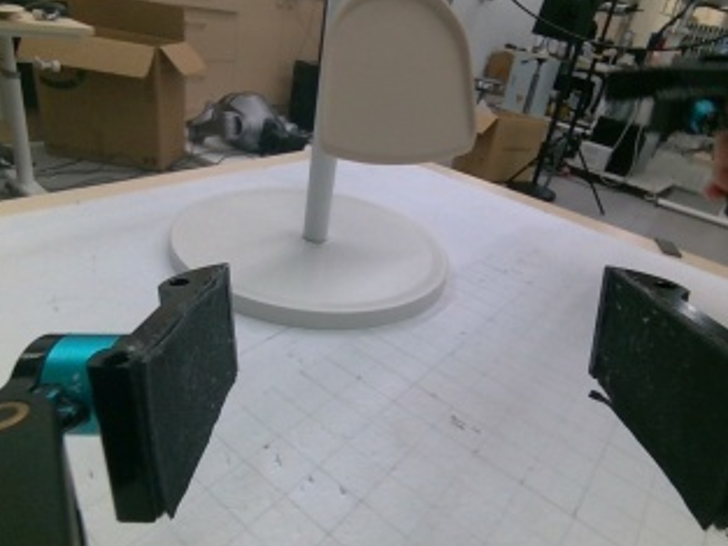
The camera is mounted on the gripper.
(1) Taking depth into account, what's the distance between the mat located at x=396, y=400 and the spot at pixel x=282, y=98?
Solution: 11.4ft
(2) Can you measure the spot at pixel x=522, y=414 to the spot at pixel x=633, y=170?
Solution: 12.4ft
(3) Depth estimate for the mat located at x=396, y=400, please.
Solution: 0.9ft
(4) What's the distance to the spot at pixel x=403, y=31 from the camera position?
Solution: 1.0ft
(5) Any idea how far the spot at pixel x=177, y=24 is from the spot at pixel x=210, y=47?
Solution: 2.0ft
